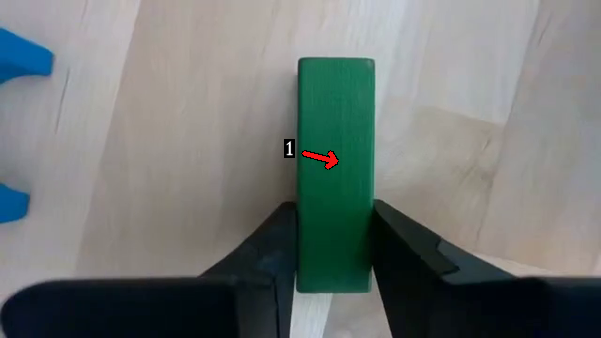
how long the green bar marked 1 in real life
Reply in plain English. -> The real-world length of the green bar marked 1 comes to approximately 2.8 inches.
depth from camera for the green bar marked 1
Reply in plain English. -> The z-distance from the camera to the green bar marked 1 is 3.6 inches.
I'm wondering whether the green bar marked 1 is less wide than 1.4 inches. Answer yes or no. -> yes
